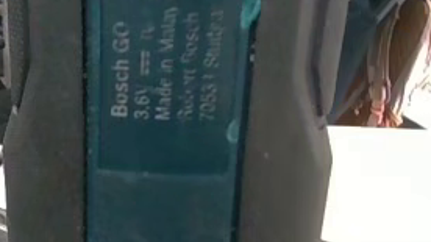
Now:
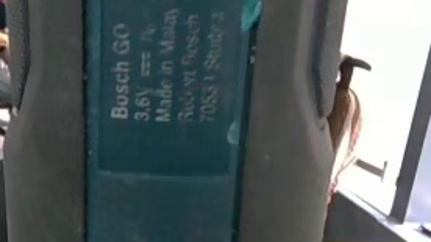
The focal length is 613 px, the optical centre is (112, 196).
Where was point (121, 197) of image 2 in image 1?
moved
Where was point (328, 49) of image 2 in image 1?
on the gripper
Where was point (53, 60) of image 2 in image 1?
on the gripper
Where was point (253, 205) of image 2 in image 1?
on the gripper
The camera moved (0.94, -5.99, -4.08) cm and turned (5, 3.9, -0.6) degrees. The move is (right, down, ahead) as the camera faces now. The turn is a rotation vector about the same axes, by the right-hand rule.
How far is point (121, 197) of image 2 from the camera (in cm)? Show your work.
Same point in image 1: it moved, so can't triangulate
Depth by eye ≈ 6.3 cm
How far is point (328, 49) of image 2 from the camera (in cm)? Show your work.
Same point in image 1: it moves with the camera, so can't triangulate
Depth by eye ≈ 6.2 cm
